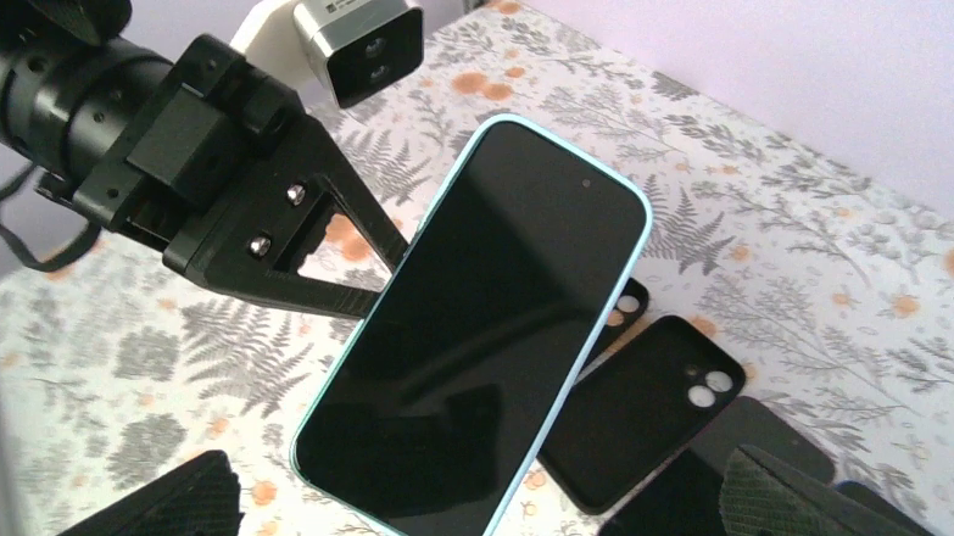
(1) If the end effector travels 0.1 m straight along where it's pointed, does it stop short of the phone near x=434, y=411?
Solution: no
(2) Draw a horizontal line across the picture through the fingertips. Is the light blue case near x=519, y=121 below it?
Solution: no
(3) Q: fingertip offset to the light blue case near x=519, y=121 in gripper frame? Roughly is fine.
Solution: right by 0.01 m, then up by 0.05 m, then forward by 0.13 m
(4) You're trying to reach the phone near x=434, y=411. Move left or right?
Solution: left
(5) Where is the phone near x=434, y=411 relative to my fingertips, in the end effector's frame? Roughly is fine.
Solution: left by 0.02 m, then down by 0.04 m, then forward by 0.07 m
